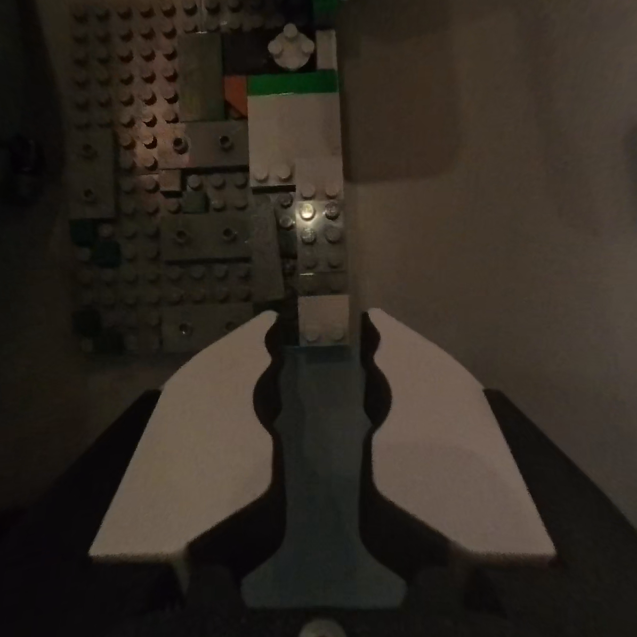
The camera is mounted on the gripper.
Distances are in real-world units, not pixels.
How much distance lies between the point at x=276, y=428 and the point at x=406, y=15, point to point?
around 158 millimetres
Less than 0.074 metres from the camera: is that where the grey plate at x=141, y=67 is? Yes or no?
no
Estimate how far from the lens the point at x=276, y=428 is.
around 151 millimetres
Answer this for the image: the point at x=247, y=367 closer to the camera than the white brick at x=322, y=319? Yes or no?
yes
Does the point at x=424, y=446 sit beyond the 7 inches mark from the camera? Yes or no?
no
